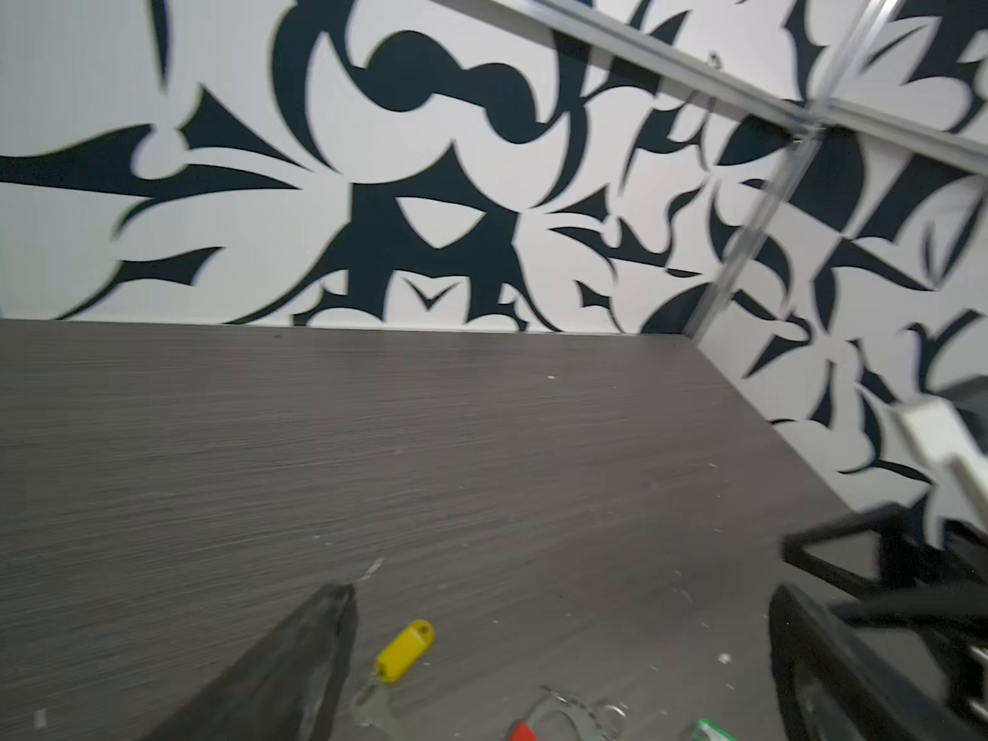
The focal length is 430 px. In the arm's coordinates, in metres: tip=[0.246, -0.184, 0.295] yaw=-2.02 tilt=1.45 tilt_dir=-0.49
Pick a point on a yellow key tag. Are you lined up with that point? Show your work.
Yellow key tag: at (404, 651)
Spot straight below the gripper: below the picture
Offset right in the picture ≈ -0.028 m
Offset up in the picture ≈ 0.111 m
Picture right, in the arm's axes = (cos(yaw), sin(yaw)) = (cos(-2.02), sin(-2.02)) = (-0.434, -0.901)
Picture up, in the arm's axes = (-sin(yaw), cos(yaw)) = (0.901, -0.434)
Move = offset right × picture right + offset up × picture up = -0.028 × (-0.434, -0.901) + 0.111 × (0.901, -0.434) = (0.112, -0.023) m
Goal = tip + move = (0.246, -0.184) + (0.112, -0.023) = (0.358, -0.207) m
Distance to move = √(0.112² + (-0.023)²) = 0.114 m
Lined up (within 0.02 m)? 0.114 ≥ 0.02, so no
